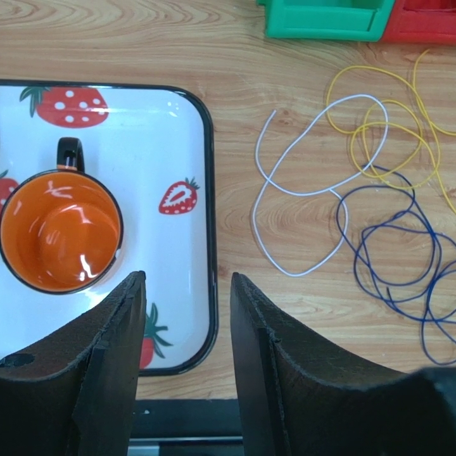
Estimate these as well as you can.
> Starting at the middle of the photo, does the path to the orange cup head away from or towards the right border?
away from
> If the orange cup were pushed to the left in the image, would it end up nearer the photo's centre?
no
